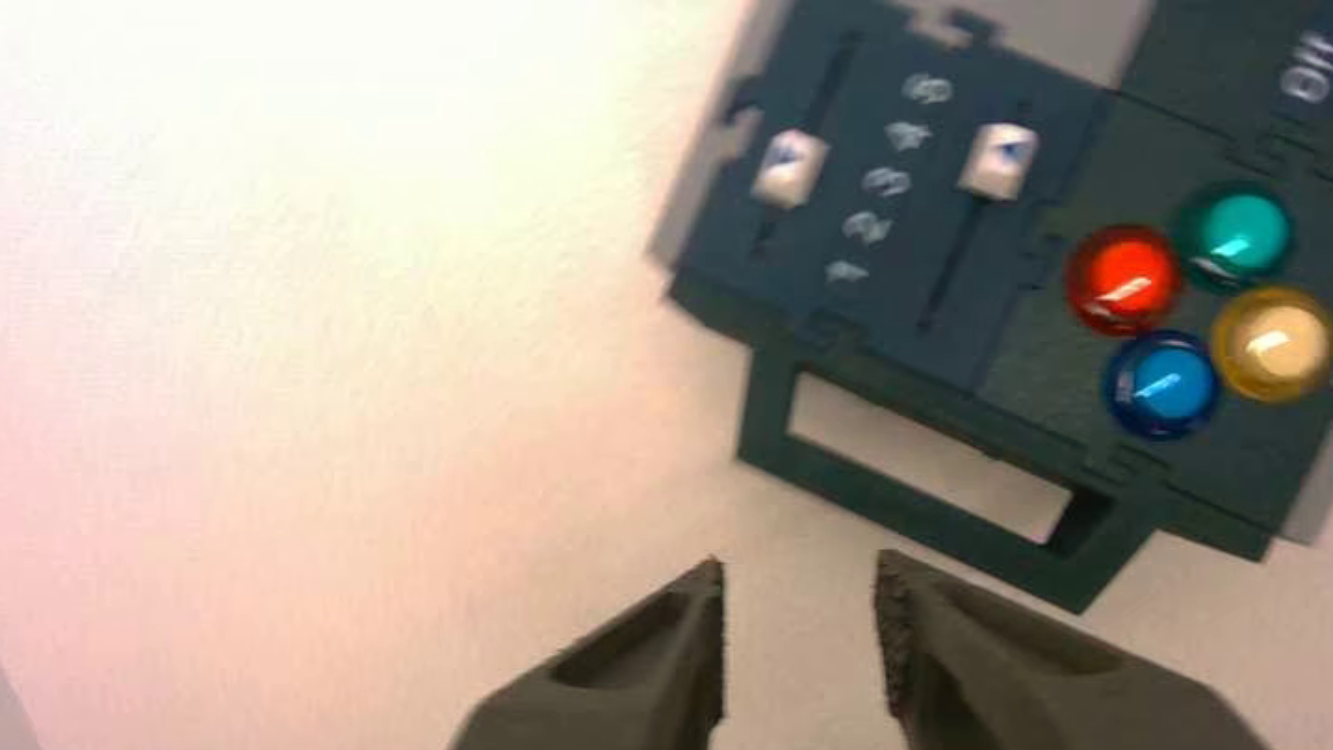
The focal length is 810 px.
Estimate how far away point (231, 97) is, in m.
0.36
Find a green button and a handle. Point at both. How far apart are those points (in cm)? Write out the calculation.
Green button: pixel (1244, 223), depth ≈ 22.7 cm
Handle: pixel (1064, 570), depth ≈ 24.5 cm
Gap in the image plane ≈ 11.1 cm
Depth gap = 24.5 - 22.7 = 1.8 cm
Straight-line distance = sqrt(gap in the image plane^2 + depth gap^2) = sqrt(11.1^2 + 1.8^2) = 11.2 cm
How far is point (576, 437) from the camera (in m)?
0.35
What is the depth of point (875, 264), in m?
0.25
